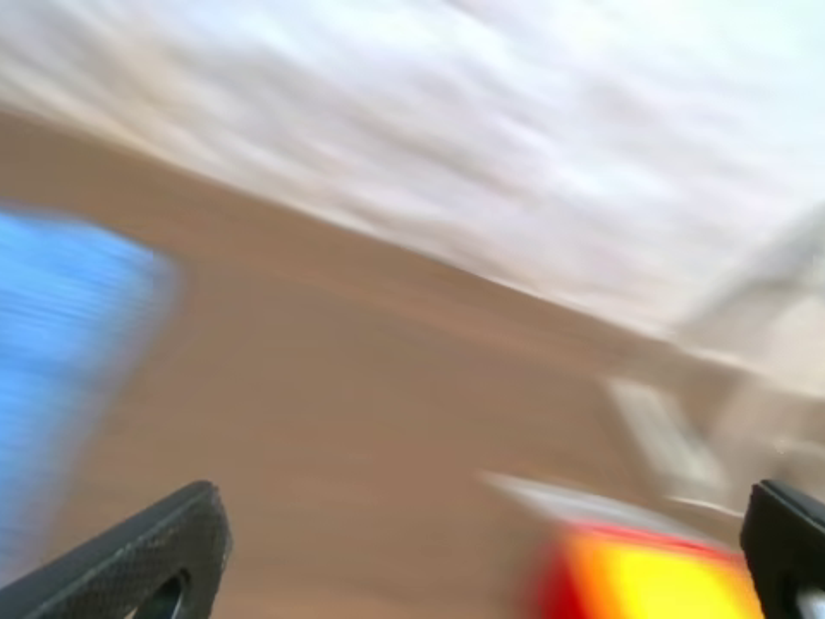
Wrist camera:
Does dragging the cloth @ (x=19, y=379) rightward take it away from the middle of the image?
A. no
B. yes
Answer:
A.
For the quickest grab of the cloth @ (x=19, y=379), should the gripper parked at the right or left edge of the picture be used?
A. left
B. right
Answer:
A.
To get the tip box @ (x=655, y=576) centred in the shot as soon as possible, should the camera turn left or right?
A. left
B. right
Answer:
B.
